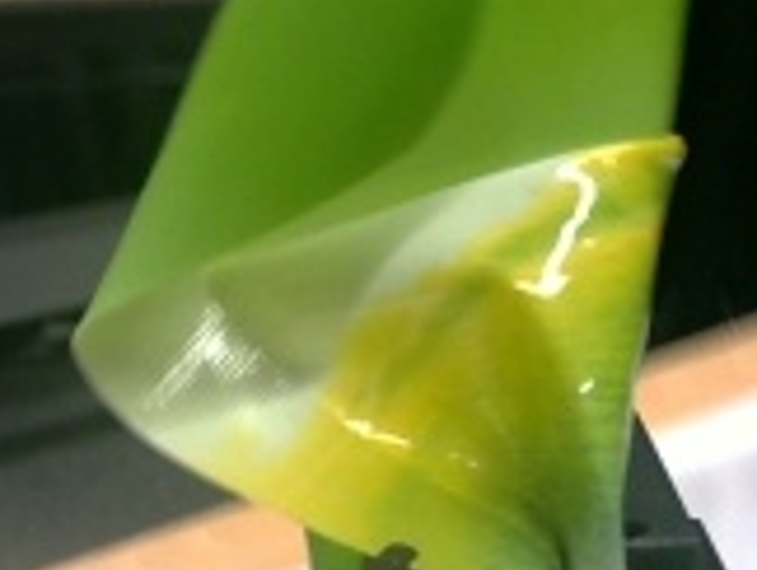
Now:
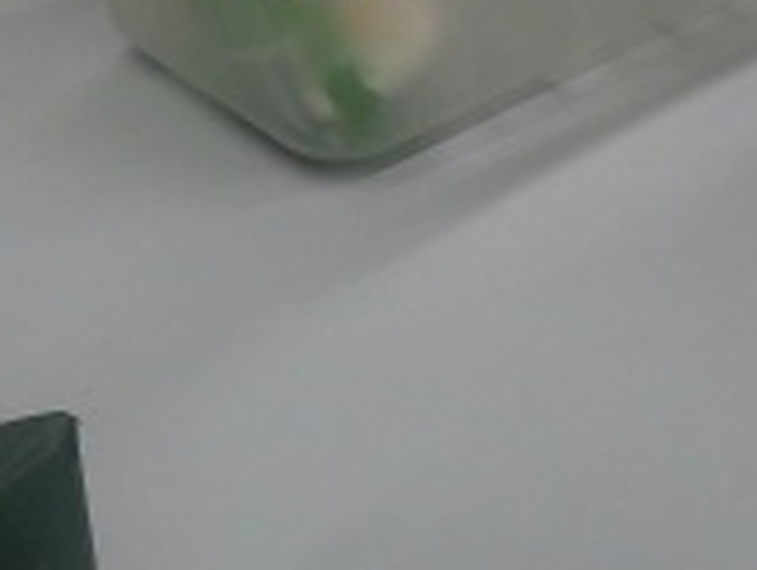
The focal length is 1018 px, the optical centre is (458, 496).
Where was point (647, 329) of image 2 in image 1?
out of view
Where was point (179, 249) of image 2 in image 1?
out of view
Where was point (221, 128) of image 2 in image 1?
out of view
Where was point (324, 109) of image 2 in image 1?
out of view
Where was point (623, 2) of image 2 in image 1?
out of view
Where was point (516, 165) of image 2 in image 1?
out of view
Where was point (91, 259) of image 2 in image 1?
out of view
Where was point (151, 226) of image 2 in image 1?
out of view
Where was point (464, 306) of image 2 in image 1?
out of view
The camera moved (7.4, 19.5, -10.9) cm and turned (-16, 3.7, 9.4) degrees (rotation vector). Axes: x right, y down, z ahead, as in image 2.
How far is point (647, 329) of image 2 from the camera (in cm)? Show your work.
Same point in image 1: out of view, so can't triangulate
Depth ≈ 22.2 cm
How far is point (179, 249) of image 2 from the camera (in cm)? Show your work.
Same point in image 1: out of view, so can't triangulate
Depth ≈ 25.2 cm
